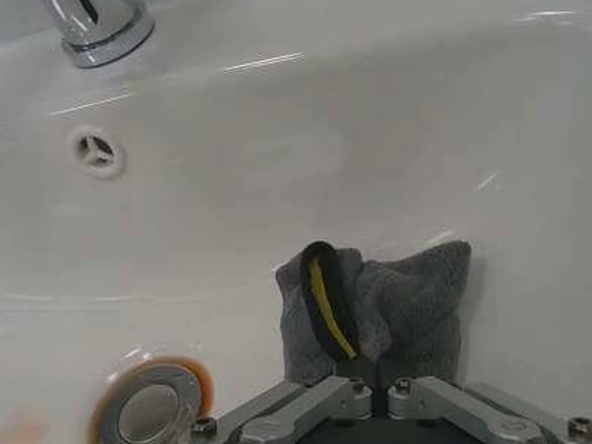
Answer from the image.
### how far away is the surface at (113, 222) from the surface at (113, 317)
A string stretched from the surface at (113, 317) to the surface at (113, 222) would measure 2.3 in.

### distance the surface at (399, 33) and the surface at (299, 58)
The distance of the surface at (399, 33) from the surface at (299, 58) is about 1.7 in.

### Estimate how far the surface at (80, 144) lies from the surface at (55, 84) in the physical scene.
The segment joining the surface at (55, 84) and the surface at (80, 144) has a length of 1.7 in.

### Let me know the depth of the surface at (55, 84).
The camera's distance to the surface at (55, 84) comes out to 12.2 in.

